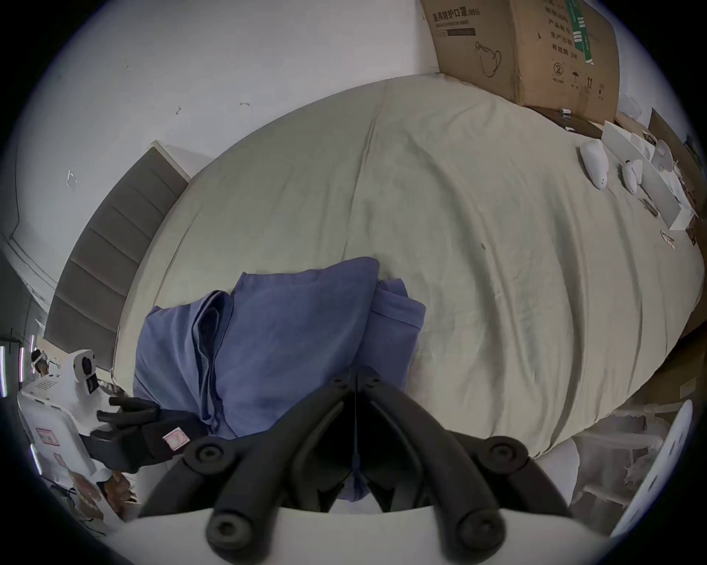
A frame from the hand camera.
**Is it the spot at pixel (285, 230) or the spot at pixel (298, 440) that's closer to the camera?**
the spot at pixel (298, 440)

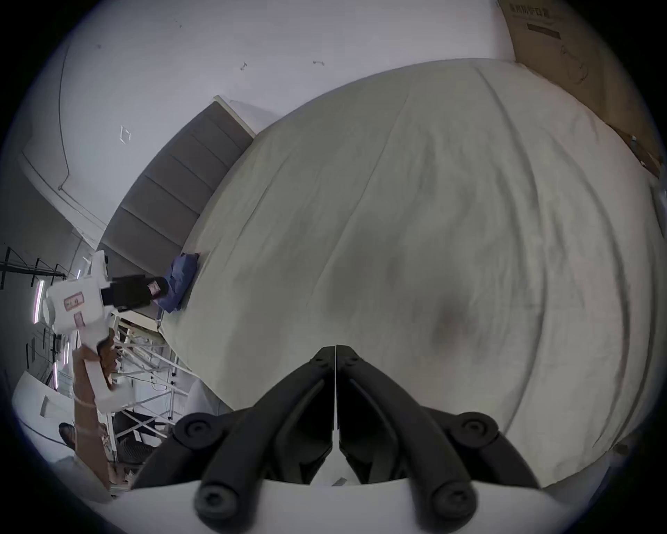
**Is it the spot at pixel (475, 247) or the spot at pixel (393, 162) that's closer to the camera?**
the spot at pixel (475, 247)

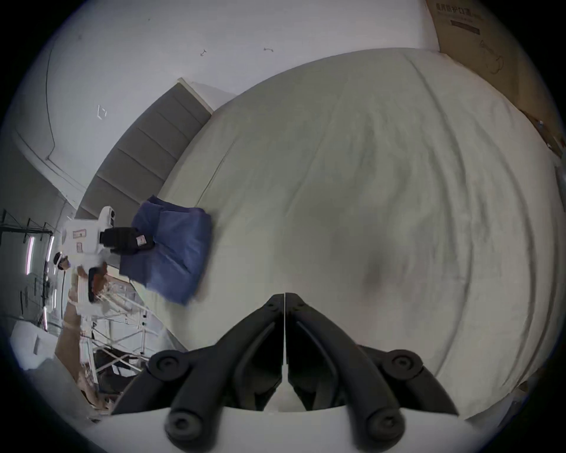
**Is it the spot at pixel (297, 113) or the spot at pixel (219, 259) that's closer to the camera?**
the spot at pixel (219, 259)

